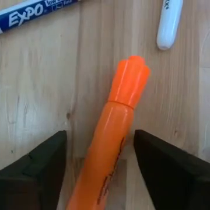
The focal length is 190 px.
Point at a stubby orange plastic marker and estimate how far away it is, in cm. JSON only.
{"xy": [109, 139], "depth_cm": 9.3}
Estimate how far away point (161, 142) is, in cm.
8.7
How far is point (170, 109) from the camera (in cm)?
11.3
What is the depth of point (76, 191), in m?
0.094
